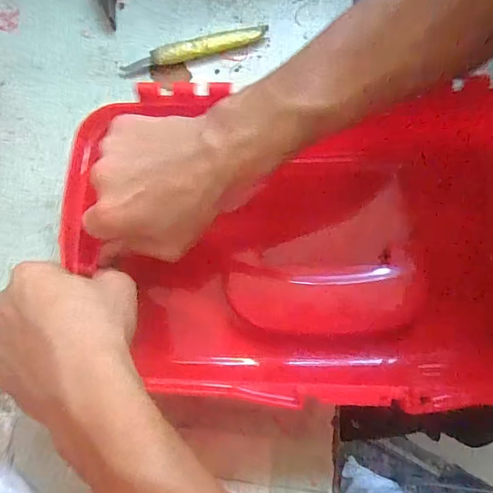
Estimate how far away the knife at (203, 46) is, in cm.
41.4
